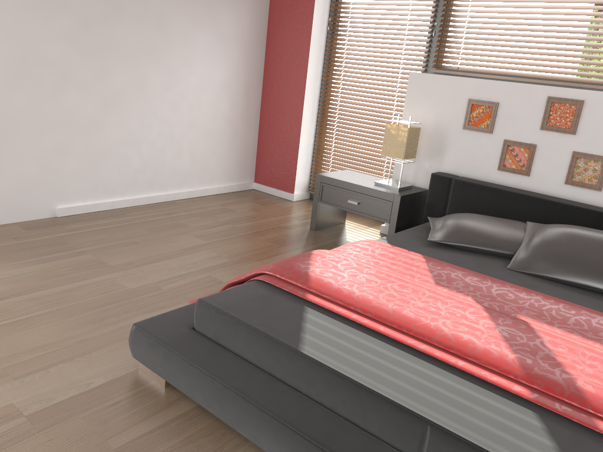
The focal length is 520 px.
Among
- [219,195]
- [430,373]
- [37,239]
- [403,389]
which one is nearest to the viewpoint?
[403,389]

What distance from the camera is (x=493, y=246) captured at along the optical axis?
8.88ft

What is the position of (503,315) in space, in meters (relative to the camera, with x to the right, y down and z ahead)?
(0.73, 0.33, 1.90)

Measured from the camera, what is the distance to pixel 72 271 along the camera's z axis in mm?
2717

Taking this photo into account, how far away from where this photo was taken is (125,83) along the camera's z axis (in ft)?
12.0

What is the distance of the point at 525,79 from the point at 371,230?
4.91ft

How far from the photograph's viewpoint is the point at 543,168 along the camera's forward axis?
3217 millimetres

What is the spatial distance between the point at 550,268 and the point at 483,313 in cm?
77

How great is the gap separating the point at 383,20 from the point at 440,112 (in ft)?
3.42

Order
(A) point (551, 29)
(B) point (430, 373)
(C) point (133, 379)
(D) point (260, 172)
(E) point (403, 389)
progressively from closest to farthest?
(E) point (403, 389) < (B) point (430, 373) < (C) point (133, 379) < (A) point (551, 29) < (D) point (260, 172)

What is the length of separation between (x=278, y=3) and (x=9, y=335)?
346 cm

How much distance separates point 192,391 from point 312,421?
45 cm

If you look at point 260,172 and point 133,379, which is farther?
point 260,172

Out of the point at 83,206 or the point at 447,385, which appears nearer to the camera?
the point at 447,385

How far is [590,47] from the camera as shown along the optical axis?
10.7 ft

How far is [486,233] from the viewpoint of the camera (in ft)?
9.05

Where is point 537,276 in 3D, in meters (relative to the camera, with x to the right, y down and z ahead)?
(1.13, 0.24, 2.49)

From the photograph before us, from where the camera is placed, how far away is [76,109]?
11.3ft

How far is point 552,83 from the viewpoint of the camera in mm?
3350

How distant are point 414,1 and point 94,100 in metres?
2.43

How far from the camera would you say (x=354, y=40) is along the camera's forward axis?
4.24m

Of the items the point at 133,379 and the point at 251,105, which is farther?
the point at 251,105

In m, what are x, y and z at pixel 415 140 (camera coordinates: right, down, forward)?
(0.77, -0.58, 3.54)
